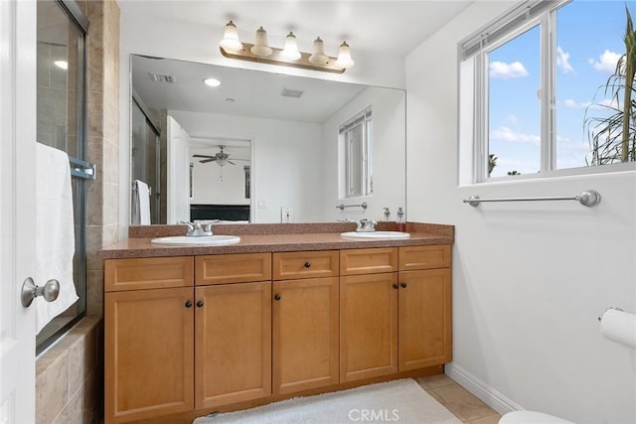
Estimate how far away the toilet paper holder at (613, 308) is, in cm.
124.9
